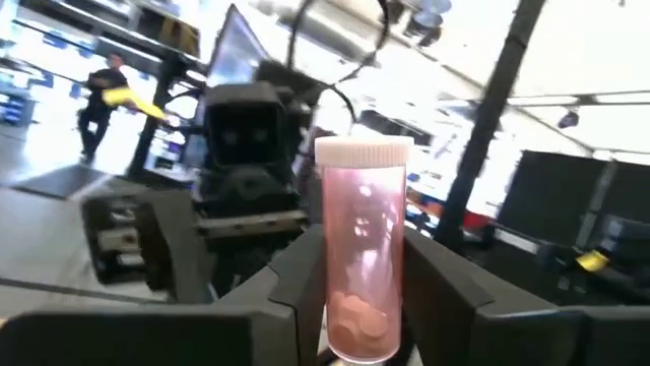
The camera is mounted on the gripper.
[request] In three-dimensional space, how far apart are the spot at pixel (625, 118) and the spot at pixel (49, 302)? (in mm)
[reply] ~5420 mm.
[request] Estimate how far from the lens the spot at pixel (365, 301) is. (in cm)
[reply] ~8.9 cm.
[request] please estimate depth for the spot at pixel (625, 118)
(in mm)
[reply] ~3692 mm.
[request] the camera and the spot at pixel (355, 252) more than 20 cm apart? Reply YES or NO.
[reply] NO.
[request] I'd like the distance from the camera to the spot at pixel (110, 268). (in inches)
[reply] ~7.2 in.
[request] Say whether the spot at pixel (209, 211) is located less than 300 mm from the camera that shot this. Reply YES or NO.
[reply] YES.
